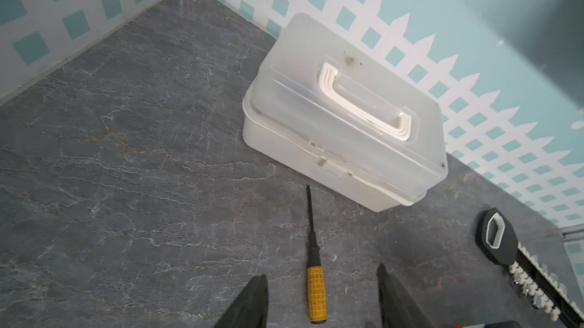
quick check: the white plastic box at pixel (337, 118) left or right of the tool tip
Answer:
right
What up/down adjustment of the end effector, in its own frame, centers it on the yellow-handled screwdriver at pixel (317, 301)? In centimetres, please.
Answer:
down: 15.5 centimetres
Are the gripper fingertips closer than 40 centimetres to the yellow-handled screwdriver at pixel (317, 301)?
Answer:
yes
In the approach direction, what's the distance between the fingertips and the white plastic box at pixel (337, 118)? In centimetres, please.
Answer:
17.3 centimetres
